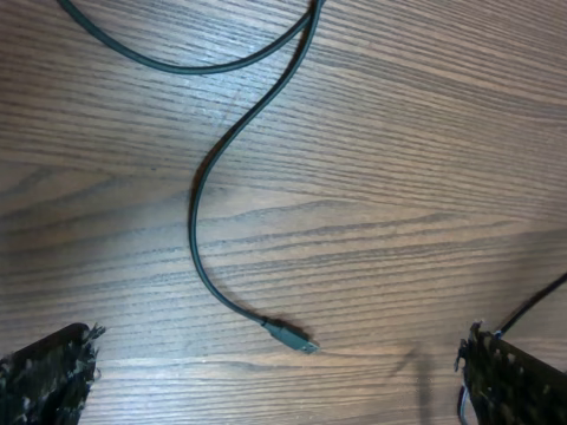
Which would the camera see as farther away: pixel 349,170 or pixel 145,111?
Pixel 349,170
I want to know how far pixel 285,195 is from pixel 162,44. (Unit: millimetres) No need to be exact. Write numbers in words.
One hundred nine millimetres
Guess how far pixel 471,234 is from the lens. (Unit: millimetres) No need to be exact. Write numbers in words.
Three hundred eleven millimetres
Is pixel 425,137 less than 500 millimetres out from the lens? (Y/N)
Y
